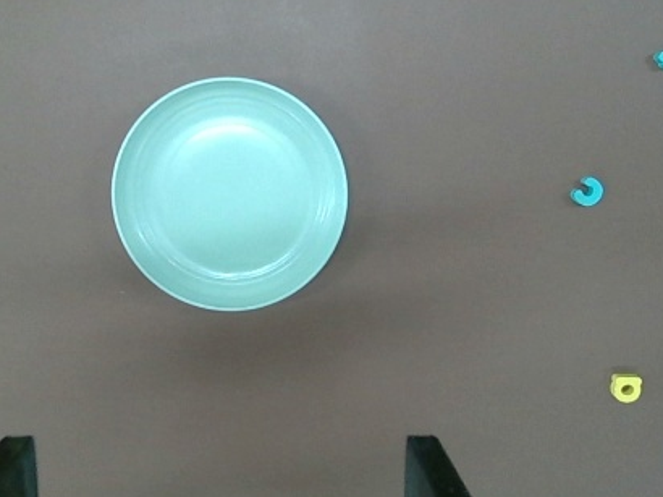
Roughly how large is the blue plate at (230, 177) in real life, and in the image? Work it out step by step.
Actual span ≈ 19.7 cm
Opposite edges: (112, 194), (346, 194)
Span in pixels = 346 − 112 = 234 px
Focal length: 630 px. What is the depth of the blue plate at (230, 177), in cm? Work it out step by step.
Distance from the camera = focal length × actual span ÷ span in pixels = 630 × 19.7 ÷ 234 = 53.0 cm
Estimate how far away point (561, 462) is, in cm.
58.6
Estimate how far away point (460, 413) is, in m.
0.579
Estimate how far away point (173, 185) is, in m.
0.543
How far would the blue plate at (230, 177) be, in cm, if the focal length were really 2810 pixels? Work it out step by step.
Distance from the camera = focal length × actual span ÷ span in pixels = 2810 × 19.7 ÷ 234 = 236.6 cm
